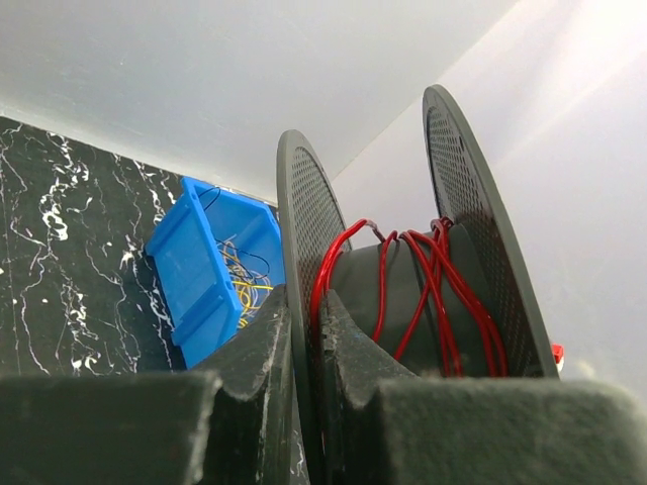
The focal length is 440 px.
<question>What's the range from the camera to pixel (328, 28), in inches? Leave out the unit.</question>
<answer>28.2</answer>
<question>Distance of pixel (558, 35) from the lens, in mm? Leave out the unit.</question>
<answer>783</answer>
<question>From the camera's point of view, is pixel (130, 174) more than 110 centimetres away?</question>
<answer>nope</answer>
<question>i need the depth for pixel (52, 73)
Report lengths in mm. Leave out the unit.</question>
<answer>567</answer>
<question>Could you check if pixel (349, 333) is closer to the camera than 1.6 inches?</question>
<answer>nope</answer>
